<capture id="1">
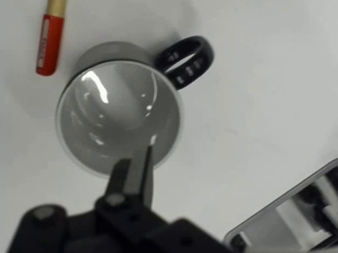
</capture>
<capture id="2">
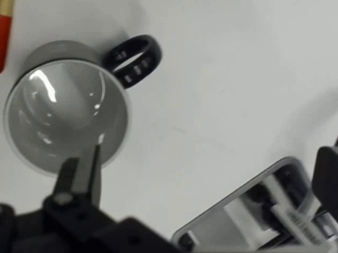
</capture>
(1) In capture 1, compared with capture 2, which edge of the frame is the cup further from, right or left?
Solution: Left.
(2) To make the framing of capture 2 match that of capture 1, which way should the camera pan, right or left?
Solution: Left.
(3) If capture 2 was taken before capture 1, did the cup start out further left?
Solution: Yes.
